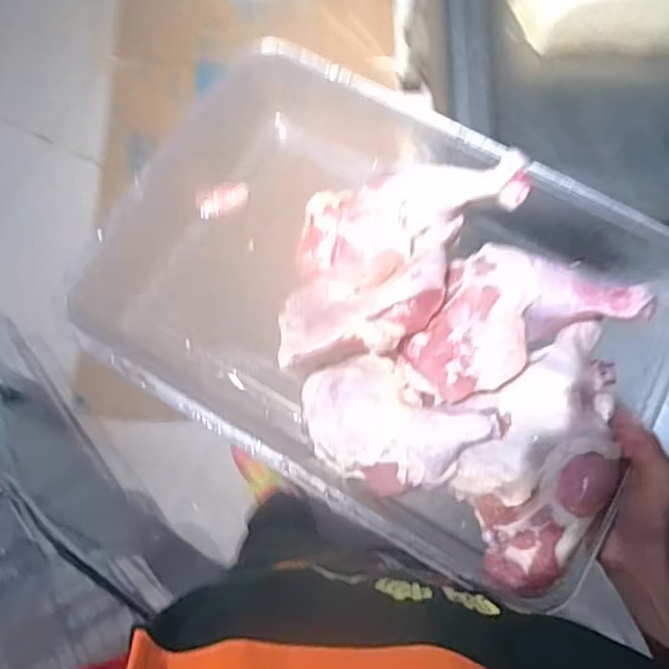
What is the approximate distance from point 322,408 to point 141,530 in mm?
1122

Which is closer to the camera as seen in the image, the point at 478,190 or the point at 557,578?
the point at 557,578

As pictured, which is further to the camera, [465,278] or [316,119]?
[316,119]

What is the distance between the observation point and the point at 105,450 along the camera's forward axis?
4.893 feet

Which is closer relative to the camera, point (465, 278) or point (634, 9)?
point (465, 278)

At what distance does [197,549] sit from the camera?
1409mm

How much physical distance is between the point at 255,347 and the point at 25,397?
1171mm

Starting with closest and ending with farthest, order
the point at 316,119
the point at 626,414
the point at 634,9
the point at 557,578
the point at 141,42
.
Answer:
the point at 557,578 < the point at 626,414 < the point at 316,119 < the point at 634,9 < the point at 141,42

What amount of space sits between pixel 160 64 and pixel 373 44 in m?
0.622

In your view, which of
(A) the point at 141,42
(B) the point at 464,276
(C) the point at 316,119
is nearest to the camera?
(B) the point at 464,276

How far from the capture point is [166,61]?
72.47 inches

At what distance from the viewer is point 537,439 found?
17.51 inches

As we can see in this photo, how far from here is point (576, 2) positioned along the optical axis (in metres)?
0.888

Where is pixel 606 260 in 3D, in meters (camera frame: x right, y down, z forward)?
(0.222, -0.060, 0.514)

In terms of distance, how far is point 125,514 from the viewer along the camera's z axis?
1.467 meters

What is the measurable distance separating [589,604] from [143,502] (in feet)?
3.808

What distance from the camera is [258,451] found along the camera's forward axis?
43.1 centimetres

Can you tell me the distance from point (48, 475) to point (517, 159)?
1382 millimetres

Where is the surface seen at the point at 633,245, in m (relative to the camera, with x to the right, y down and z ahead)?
(0.234, -0.070, 0.495)

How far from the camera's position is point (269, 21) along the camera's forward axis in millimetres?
1826

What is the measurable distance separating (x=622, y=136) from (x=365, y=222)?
61.6cm

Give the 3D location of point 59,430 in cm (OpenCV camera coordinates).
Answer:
(-64.7, 22.5, 152.1)

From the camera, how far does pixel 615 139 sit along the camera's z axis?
3.016 feet
